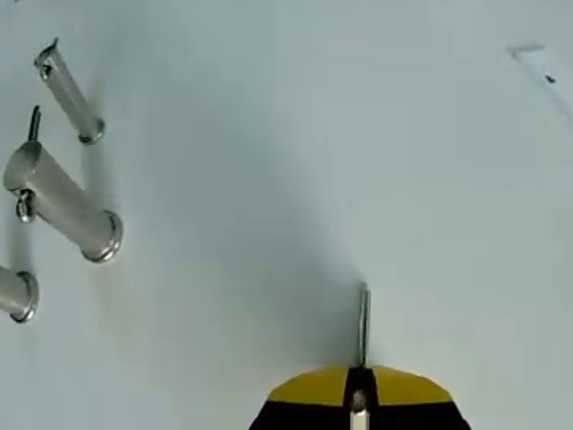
Need the closer of the point at 462,322 and the point at 336,7 to the camera.
the point at 462,322
What distance is the cotter pin @ 365,325 from the camera at, in millimetres? No need to be exact. Don't use digits.
one hundred twenty-seven millimetres
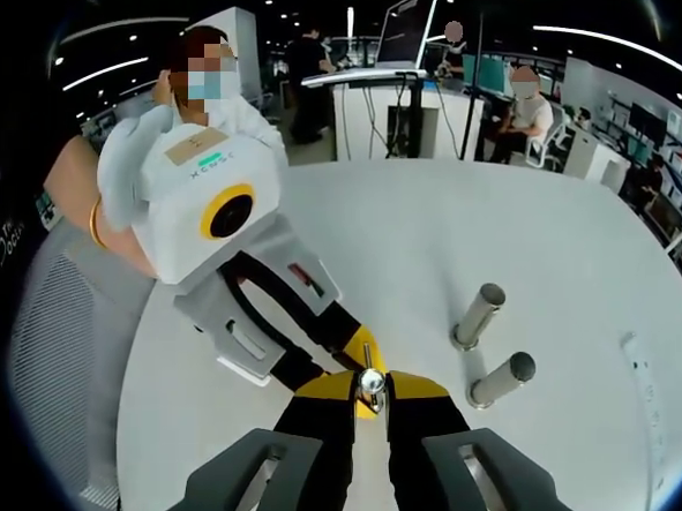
Need the closer of the point at 487,420 and the point at 307,207 to the camera.
the point at 487,420
What distance is the point at 500,135 from the camera at, in millimetres? No need to be exact. Don't use digits.
one thousand six hundred fourteen millimetres
